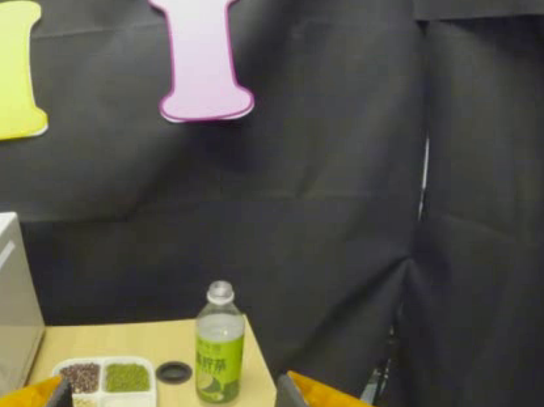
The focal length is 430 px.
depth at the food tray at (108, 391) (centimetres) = 53
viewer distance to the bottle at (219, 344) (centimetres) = 48
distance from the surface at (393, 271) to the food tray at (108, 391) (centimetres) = 66
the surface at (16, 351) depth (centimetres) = 50
